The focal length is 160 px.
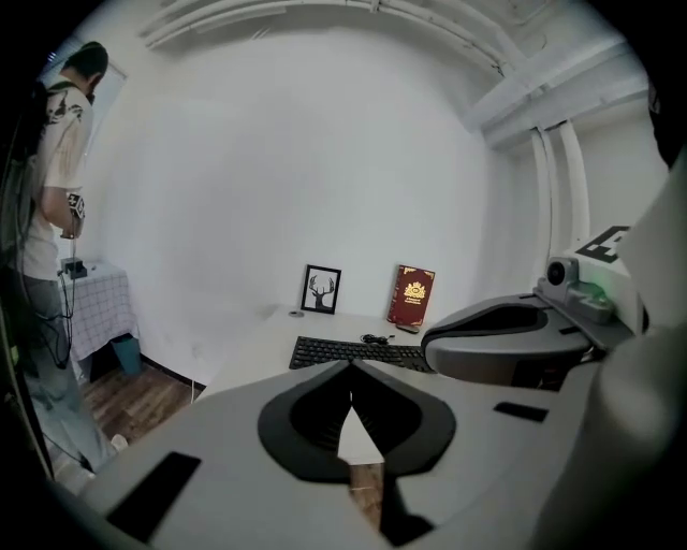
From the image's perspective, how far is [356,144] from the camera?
2.105 ft

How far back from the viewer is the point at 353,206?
69.0 centimetres

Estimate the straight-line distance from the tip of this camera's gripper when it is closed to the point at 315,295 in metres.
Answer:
0.622

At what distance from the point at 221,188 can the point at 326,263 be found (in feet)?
2.146

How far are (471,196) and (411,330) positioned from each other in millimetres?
810

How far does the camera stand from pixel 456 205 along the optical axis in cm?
72.0

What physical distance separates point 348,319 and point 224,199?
32.38 inches

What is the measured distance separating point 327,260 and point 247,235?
0.395 metres

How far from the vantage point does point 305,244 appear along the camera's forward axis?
700mm

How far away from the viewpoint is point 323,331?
54.8 cm

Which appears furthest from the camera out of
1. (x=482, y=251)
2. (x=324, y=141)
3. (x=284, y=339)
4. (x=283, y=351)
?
(x=482, y=251)

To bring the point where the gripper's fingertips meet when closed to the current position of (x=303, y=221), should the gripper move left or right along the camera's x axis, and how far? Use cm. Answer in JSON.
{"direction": "left", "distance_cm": 19.4}

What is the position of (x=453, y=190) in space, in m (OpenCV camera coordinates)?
(0.574, -0.460, 0.707)

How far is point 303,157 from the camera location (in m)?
0.636

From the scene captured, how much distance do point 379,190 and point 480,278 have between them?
76.1 cm

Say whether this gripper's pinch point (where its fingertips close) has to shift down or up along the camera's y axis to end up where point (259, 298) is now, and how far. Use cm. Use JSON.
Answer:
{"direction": "down", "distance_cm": 4.7}

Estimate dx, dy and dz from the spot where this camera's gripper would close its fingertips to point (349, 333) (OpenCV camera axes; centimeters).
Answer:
(0.7, 15.0, 45.5)

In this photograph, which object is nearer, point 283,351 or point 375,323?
point 283,351

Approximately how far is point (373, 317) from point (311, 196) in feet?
2.075

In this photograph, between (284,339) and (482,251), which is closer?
(284,339)

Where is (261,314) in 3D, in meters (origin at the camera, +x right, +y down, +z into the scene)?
(-0.408, 0.181, 0.727)

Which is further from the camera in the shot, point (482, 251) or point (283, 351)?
point (482, 251)

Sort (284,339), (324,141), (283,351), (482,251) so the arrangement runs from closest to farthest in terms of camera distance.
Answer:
(283,351) < (284,339) < (324,141) < (482,251)

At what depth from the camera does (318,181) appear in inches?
25.99

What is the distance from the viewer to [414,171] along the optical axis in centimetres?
67.9

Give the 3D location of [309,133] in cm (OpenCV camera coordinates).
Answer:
(-17.1, -68.9, 61.8)

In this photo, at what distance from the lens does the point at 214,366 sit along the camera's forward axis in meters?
0.746
